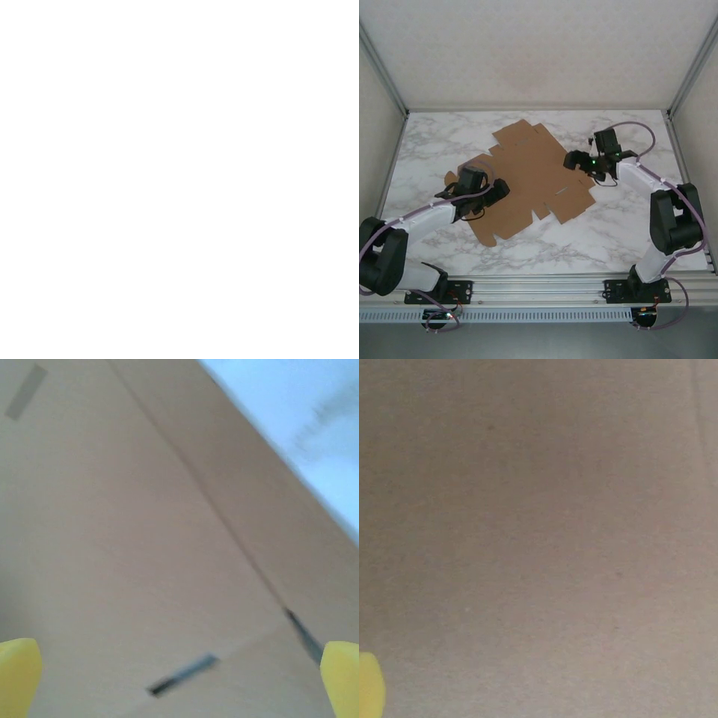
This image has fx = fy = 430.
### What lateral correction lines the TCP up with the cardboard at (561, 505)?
left 0.9 centimeters

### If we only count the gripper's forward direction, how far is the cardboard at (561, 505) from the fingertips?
5.8 centimeters

